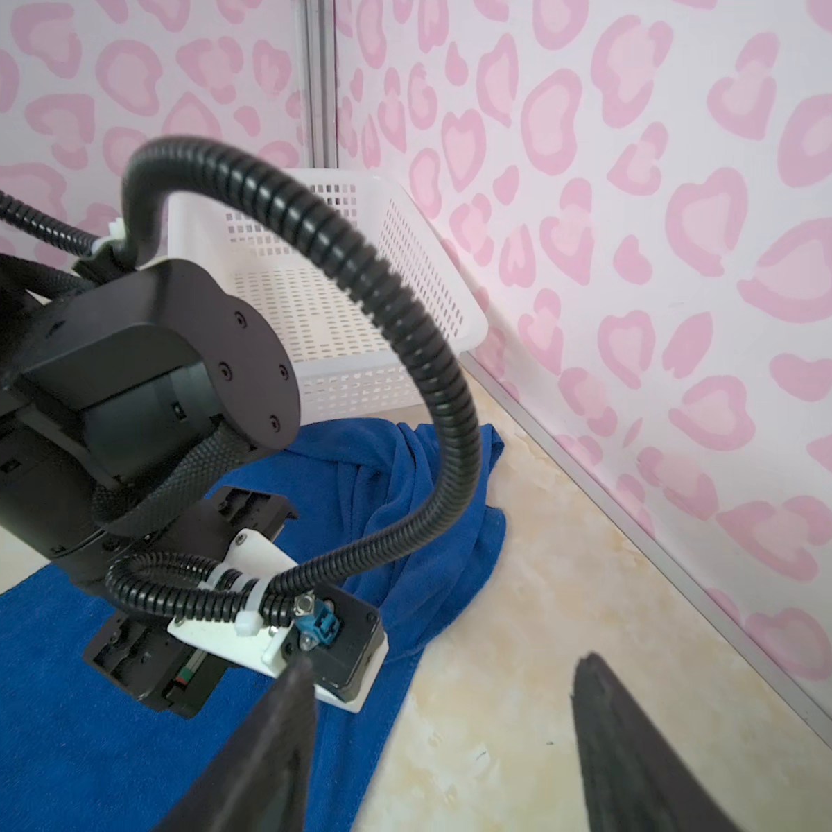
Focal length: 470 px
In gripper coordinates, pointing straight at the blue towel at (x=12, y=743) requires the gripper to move down.
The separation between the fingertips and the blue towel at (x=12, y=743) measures 33.5 centimetres.
